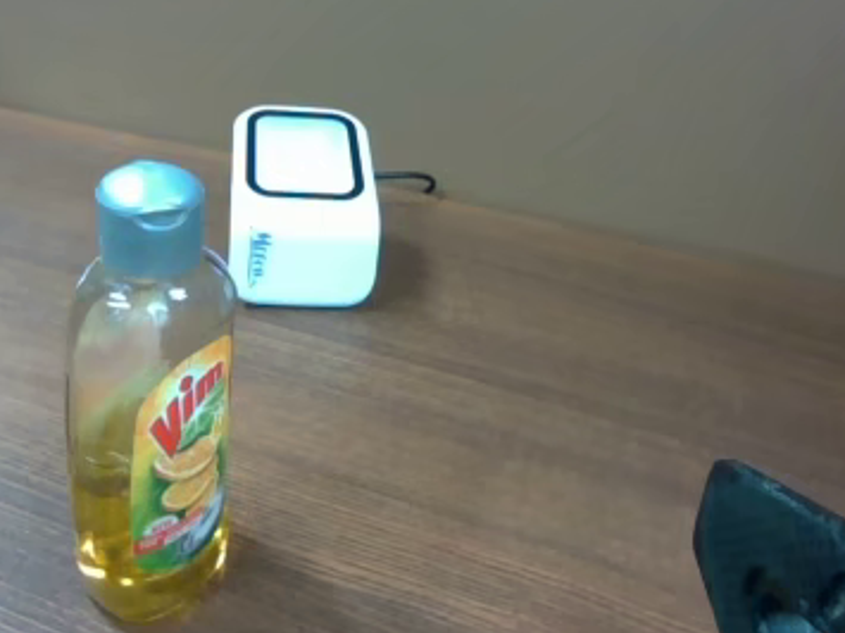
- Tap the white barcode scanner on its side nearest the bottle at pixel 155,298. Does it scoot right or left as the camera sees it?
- right
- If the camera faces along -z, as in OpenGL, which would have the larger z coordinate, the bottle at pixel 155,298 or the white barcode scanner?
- the bottle
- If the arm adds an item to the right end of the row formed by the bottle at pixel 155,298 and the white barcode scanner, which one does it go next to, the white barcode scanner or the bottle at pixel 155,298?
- the white barcode scanner
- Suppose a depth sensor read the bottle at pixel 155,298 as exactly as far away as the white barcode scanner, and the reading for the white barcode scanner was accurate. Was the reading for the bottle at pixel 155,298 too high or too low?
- too high
